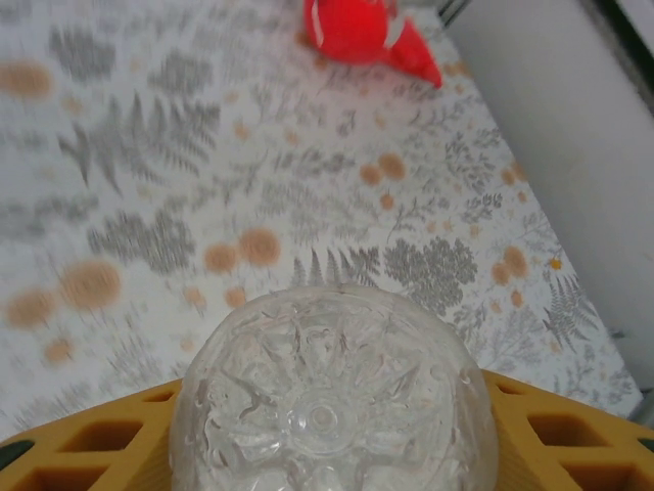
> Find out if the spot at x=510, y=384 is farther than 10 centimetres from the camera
Nope
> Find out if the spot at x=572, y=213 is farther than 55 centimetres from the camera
Yep
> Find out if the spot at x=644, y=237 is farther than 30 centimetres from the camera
Yep
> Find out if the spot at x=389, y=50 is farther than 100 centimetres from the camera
Nope
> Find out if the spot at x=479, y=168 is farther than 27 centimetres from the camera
Yep
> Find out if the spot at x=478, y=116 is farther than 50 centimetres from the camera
Yep
